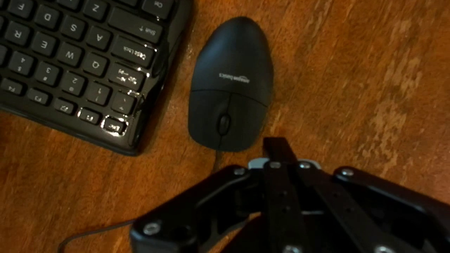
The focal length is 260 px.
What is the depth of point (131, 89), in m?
0.19
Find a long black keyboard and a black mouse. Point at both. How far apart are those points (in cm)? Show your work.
Long black keyboard: pixel (70, 66), depth ≈ 18.8 cm
Black mouse: pixel (232, 84), depth ≈ 18.1 cm
Offset across the image ≈ 11.8 cm
Depth offset = 18.8 − 18.1 = 0.7 cm
Distance = √(offset across the image² + depth offset²) = √(11.8² + 0.7²) = 11.8 cm
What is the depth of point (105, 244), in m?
0.23
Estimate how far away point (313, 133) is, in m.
0.22
